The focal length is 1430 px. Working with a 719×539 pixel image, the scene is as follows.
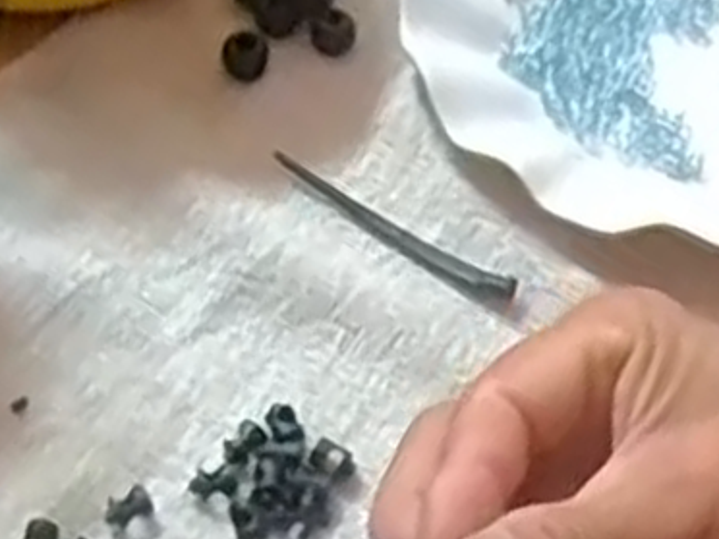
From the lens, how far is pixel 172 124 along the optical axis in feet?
1.55

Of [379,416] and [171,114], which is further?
[171,114]

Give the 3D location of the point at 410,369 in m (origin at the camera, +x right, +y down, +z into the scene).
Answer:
(0.015, 0.029, 0.418)

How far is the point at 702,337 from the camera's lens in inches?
12.30

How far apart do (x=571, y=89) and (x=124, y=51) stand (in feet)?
0.50

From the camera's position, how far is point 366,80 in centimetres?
49.8

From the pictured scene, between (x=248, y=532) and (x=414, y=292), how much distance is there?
0.10m

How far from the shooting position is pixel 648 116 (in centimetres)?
47.5

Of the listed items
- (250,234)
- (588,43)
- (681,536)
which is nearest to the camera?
(681,536)

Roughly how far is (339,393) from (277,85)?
0.13m

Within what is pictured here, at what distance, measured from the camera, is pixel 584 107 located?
0.48 metres

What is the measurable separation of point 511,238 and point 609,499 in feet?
0.54

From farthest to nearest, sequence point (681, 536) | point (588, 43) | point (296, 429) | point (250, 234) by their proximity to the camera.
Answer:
1. point (588, 43)
2. point (250, 234)
3. point (296, 429)
4. point (681, 536)

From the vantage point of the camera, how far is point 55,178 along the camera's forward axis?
0.45 m

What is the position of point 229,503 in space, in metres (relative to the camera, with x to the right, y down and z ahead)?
(-0.035, 0.063, 0.388)

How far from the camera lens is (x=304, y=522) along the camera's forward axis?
38.5 centimetres

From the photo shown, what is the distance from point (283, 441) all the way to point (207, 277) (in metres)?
0.06

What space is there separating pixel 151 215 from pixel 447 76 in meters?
0.11

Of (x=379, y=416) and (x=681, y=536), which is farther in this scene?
(x=379, y=416)

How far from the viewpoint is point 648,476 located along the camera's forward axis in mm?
288

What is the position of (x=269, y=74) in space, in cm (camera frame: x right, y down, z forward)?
(-3.0, -6.6, 49.3)

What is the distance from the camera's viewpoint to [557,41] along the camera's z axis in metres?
0.50

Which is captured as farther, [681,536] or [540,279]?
[540,279]
